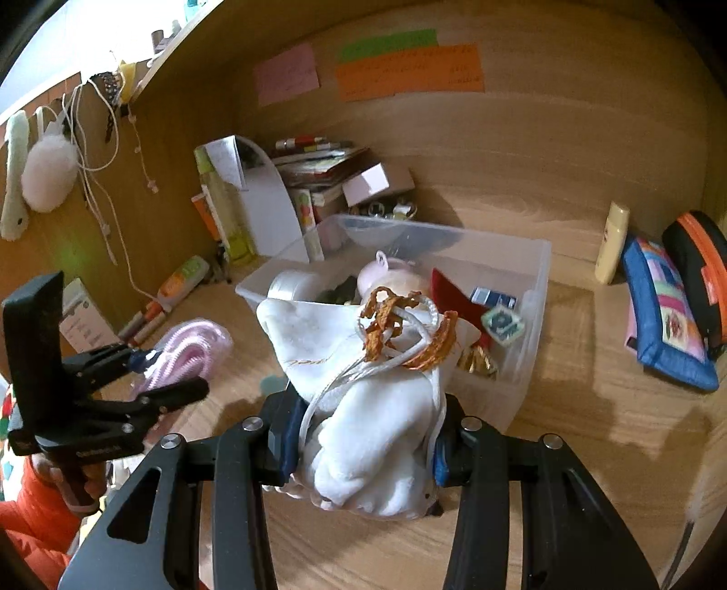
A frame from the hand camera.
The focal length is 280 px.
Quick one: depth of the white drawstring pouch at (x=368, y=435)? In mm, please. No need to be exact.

Somewhere near 73 mm.

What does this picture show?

It shows a black gripper holding a white cloth pouch over a cluttered wooden desk with a clear bin of small objects.

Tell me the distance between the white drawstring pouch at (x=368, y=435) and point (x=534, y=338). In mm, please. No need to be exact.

About 121 mm.

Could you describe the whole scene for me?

A black gripper holds a white fabric pouch tied with cord above a wooden desk, in front of a clear plastic bin full of small items. Around it are stacked books and papers, zippered cases and paper notes stuck to the wooden back panel. At the left, another black gripper holds a bundle of pink cord near someone in orange-red clothing.

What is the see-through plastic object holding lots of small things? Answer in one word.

Bin

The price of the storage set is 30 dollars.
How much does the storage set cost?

30 dollars

